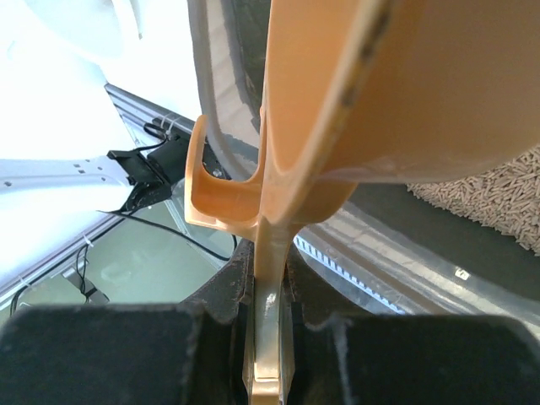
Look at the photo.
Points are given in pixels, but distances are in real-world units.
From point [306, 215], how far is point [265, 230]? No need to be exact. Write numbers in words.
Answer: fifteen millimetres
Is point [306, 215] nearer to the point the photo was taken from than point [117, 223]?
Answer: yes
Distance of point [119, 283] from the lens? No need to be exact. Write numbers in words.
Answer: nine hundred sixty-seven millimetres
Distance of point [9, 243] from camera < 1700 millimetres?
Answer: yes
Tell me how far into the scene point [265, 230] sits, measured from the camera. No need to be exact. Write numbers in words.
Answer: ninety-nine millimetres
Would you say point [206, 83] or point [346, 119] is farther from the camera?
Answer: point [206, 83]
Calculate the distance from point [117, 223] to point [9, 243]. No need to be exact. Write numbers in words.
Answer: two hundred twenty-six millimetres
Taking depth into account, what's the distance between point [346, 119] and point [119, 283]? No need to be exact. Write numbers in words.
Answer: one thousand forty-six millimetres
